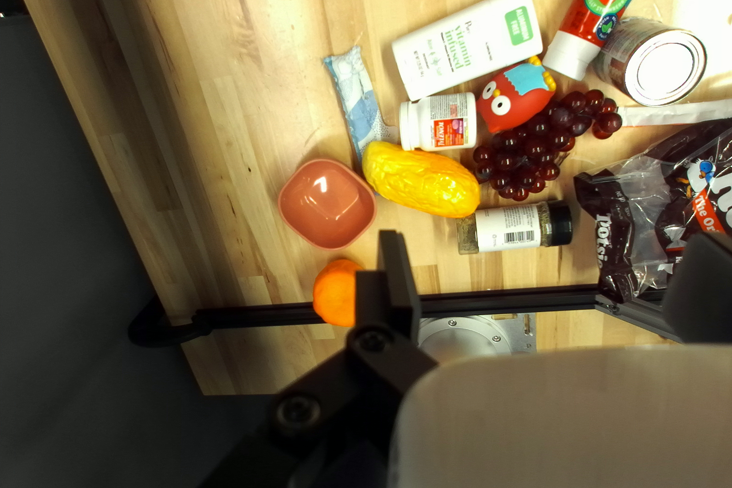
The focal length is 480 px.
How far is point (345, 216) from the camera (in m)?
0.523
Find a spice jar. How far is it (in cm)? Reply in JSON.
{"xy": [514, 227], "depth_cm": 46.4}
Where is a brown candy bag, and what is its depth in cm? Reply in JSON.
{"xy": [697, 196], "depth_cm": 42.5}
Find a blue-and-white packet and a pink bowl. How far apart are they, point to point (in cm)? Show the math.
Blue-and-white packet: pixel (352, 91), depth ≈ 45.4 cm
Pink bowl: pixel (327, 204), depth ≈ 52.1 cm
Difference across the image ≈ 10.3 cm
Depth difference = 52.1 − 45.4 = 6.7 cm
Total distance = √(difference across the image² + depth difference²) = √(10.3² + 6.7²) = 12.3 cm
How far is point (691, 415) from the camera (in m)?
0.067
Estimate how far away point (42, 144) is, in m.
0.525
